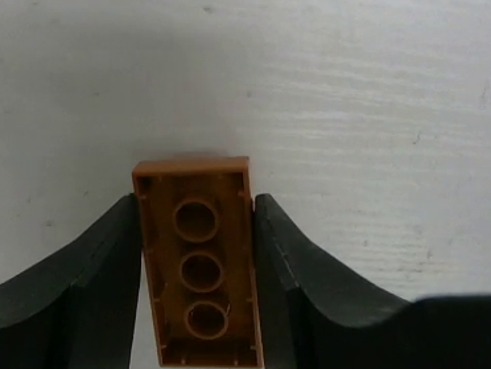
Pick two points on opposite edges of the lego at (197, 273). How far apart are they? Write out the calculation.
True span ≈ 5.7 cm
Edge pixels: (190, 159), (204, 365)
Span in the image = √((204 − 190)² + (365 − 159)²) = 206 px
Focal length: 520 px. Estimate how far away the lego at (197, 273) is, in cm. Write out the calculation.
Distance from the camera = focal length × true span / span in the image = 520 × 5.7 / 206 = 14.4 cm
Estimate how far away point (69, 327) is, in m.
0.07
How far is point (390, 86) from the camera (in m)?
0.16
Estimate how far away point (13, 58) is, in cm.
15.3
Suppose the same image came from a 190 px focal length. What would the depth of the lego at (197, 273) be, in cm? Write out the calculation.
Distance from the camera = focal length × true span / span in the image = 190 × 5.7 / 206 = 5.3 cm
